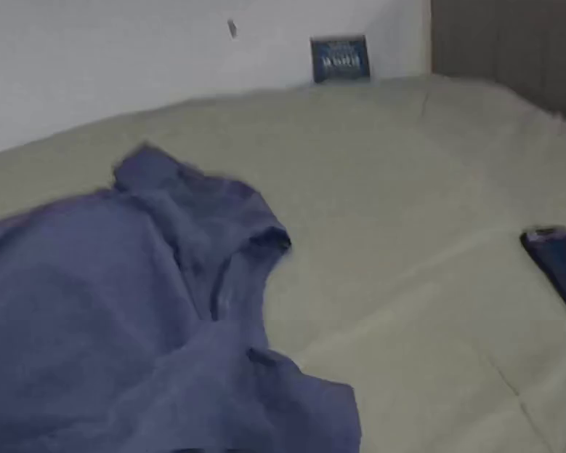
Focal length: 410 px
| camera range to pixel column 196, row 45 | 1.07 m |
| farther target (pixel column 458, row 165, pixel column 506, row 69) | pixel column 506, row 69 |
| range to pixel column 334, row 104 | 0.89 m |
